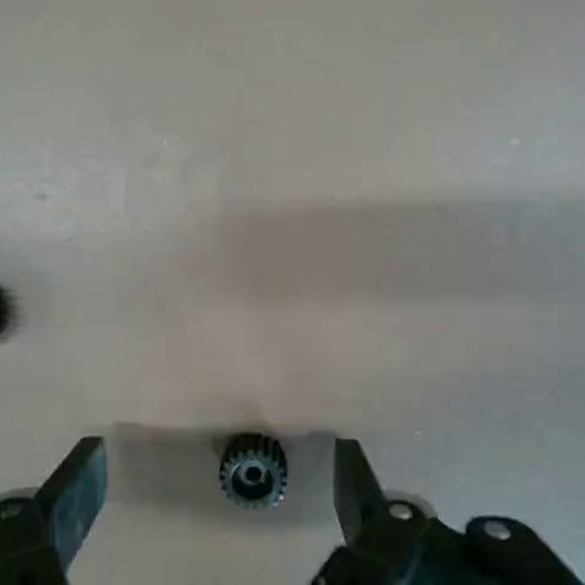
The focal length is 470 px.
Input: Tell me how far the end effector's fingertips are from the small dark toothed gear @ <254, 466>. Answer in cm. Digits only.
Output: 1.2
